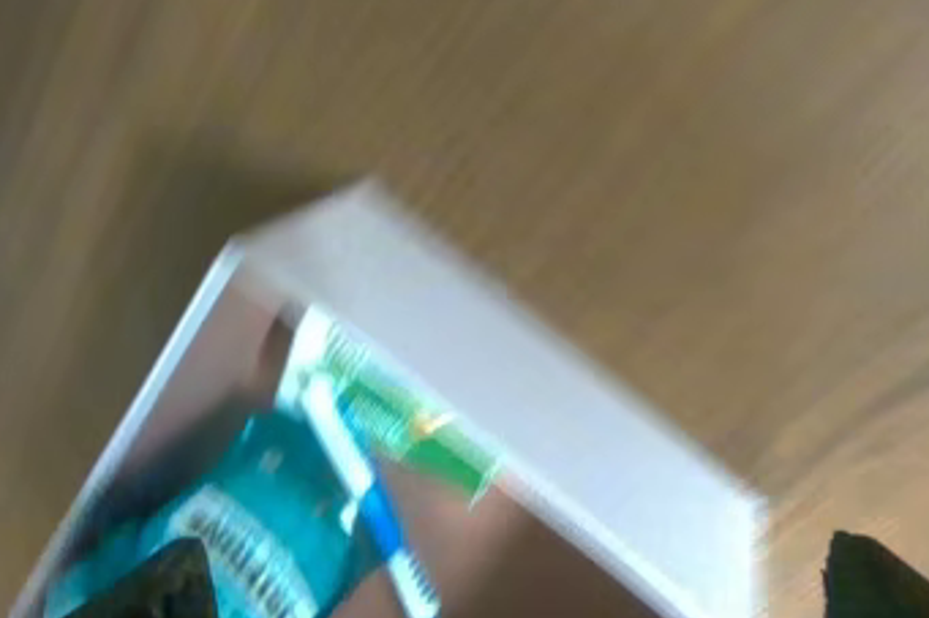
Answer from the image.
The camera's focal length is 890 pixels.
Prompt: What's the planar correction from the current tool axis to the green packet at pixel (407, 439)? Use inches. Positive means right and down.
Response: (-1.4, 4.9)

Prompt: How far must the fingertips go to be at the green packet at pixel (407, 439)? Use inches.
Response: 9.4

